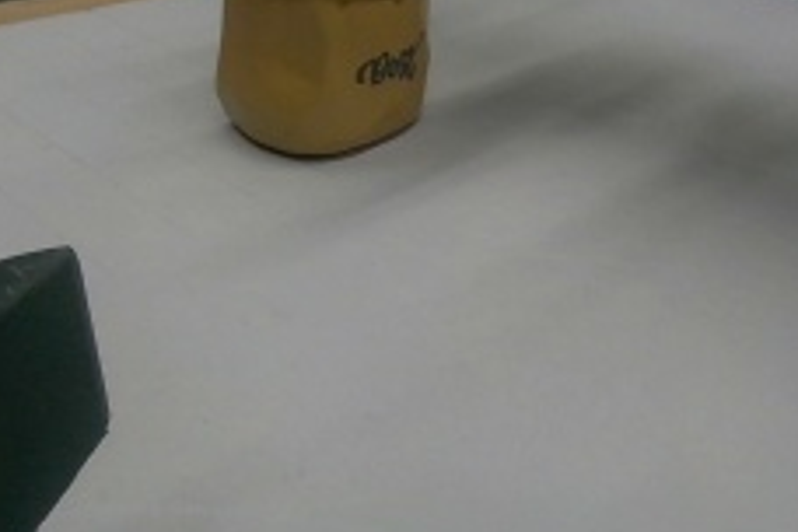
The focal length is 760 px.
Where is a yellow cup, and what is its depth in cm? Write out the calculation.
Location: (323, 50)
Opposite edges: (227, 24), (426, 32)
Span in the image = √((426 - 227)² + (32 - 24)²) = 199 px
Physical span ≈ 7.3 cm
Distance from the camera = focal length × physical span / span in the image = 760 × 7.3 / 199 = 27.9 cm
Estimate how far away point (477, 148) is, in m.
0.31
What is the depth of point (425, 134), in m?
0.32
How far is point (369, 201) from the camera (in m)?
0.27
